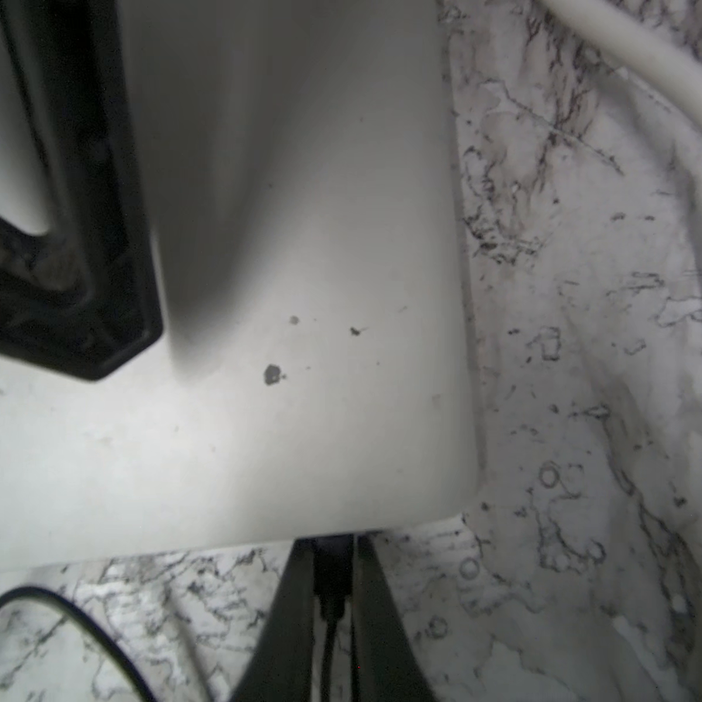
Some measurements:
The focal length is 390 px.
Tell me how far into the scene the black plug near (x=332, y=574) sits, measured from the camera. Reply in plain English.
=> Looking through the camera, the black plug near (x=332, y=574) is about 90 mm away.
